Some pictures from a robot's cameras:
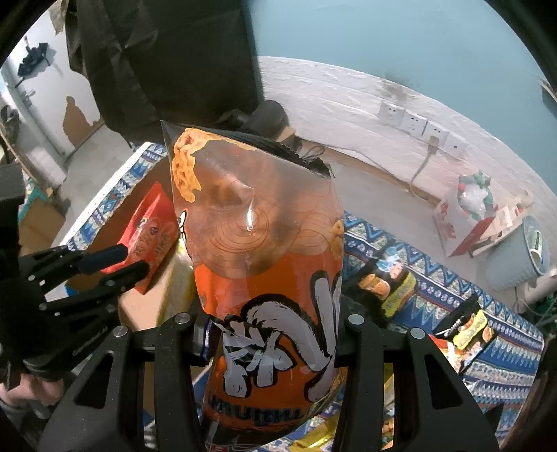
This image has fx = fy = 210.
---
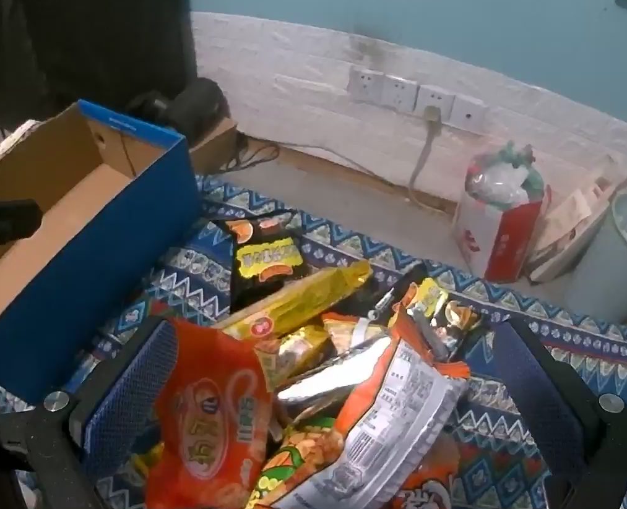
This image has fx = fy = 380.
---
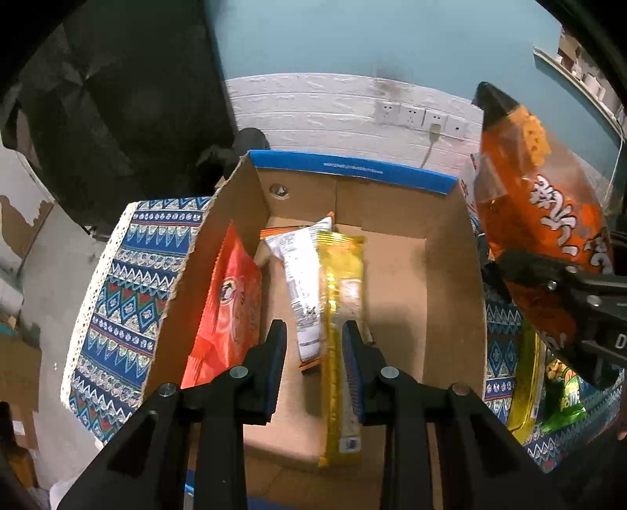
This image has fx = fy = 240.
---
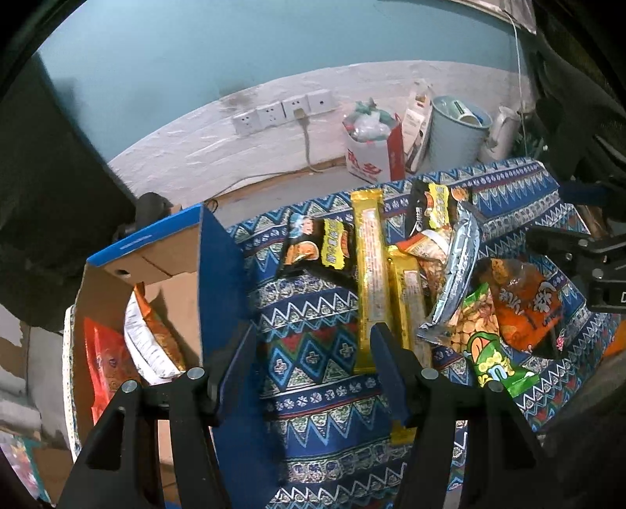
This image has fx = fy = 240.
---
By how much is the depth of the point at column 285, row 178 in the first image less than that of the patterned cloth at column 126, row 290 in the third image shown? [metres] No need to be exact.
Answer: 0.21
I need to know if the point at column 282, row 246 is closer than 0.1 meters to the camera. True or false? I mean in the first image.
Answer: true
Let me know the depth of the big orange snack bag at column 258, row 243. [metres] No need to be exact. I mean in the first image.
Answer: 0.07
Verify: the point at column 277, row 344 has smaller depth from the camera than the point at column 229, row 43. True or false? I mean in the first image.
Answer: true
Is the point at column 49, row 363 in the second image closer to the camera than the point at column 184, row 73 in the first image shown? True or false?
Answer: true
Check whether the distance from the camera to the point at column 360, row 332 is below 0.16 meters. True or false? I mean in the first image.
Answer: true
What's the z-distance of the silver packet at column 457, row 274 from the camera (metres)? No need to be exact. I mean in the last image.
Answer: 0.20
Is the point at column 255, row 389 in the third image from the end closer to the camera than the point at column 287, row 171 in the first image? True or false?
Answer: false
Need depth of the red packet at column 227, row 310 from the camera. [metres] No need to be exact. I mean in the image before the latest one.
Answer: 0.18
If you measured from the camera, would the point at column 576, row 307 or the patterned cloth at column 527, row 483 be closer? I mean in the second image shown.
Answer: patterned cloth at column 527, row 483
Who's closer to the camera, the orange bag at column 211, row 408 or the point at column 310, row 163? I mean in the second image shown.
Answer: orange bag at column 211, row 408
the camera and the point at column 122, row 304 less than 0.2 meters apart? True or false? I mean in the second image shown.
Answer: false
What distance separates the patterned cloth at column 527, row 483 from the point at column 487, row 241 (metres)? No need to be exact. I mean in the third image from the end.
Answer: 0.54
